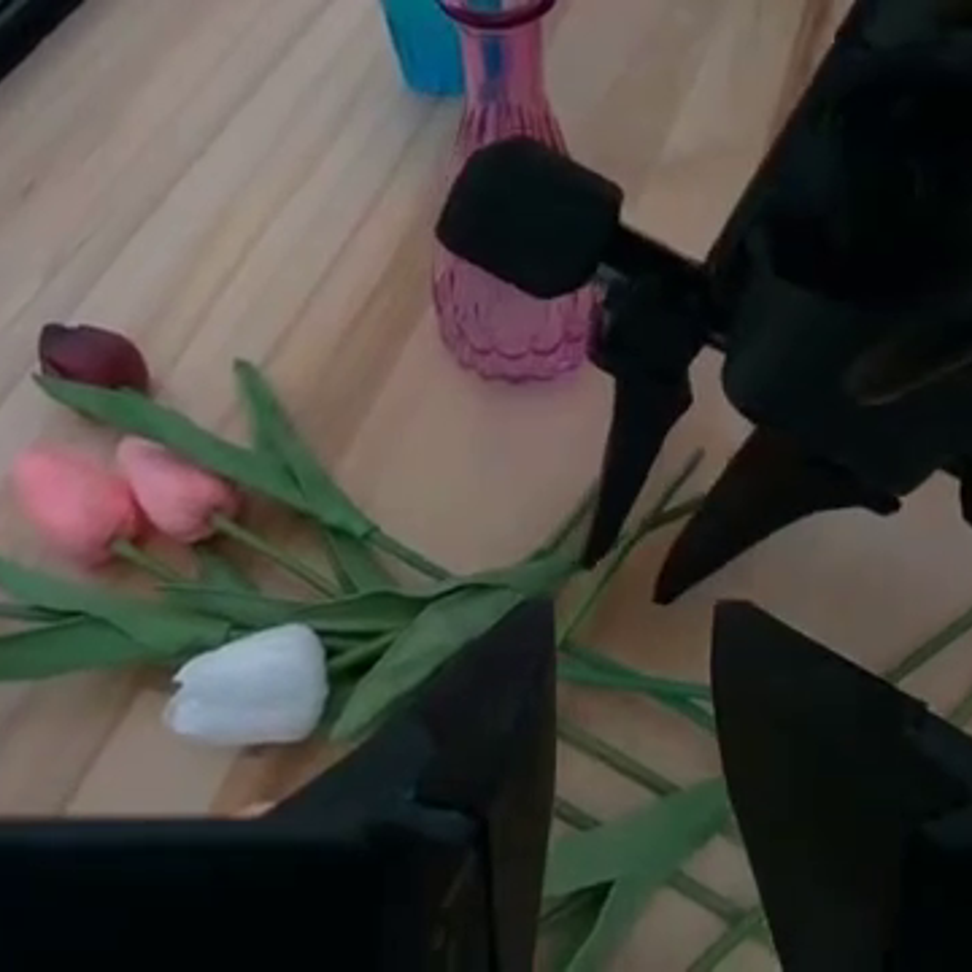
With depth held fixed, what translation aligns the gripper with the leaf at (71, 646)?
Left 177 millimeters; down 95 millimeters.
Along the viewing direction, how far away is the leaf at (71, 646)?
296 millimeters.
